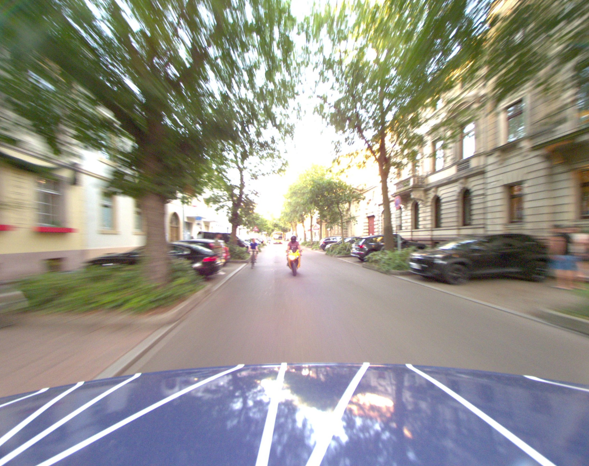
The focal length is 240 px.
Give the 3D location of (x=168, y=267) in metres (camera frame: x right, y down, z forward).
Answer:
(-3.18, 0.88, 5.94)

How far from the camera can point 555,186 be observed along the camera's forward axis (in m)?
10.2

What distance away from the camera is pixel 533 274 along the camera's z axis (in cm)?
778

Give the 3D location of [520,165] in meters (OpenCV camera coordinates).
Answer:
(10.11, -2.99, 11.48)

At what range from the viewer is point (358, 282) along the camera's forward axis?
30.1ft

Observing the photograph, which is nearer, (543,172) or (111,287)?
(111,287)

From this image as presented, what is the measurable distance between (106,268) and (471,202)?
18.3 m

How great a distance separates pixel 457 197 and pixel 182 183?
1610 centimetres

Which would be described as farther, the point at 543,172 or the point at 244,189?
the point at 244,189

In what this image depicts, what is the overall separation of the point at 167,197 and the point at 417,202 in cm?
1969

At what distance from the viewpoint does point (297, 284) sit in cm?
880

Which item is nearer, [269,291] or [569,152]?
[269,291]

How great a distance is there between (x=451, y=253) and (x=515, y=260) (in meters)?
1.71

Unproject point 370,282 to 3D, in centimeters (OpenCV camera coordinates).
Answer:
(283, 186, 924)

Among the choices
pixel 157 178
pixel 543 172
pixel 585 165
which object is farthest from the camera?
pixel 543 172

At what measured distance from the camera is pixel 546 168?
10427mm

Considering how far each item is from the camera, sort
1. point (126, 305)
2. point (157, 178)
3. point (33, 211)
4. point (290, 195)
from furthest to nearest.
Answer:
point (290, 195) → point (33, 211) → point (157, 178) → point (126, 305)

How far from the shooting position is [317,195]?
20.4 m

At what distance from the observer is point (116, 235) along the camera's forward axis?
41.5 feet

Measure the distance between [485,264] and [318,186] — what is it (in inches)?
517

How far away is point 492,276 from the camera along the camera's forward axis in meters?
7.75

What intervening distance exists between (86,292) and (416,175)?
22.0 meters

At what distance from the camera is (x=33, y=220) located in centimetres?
822
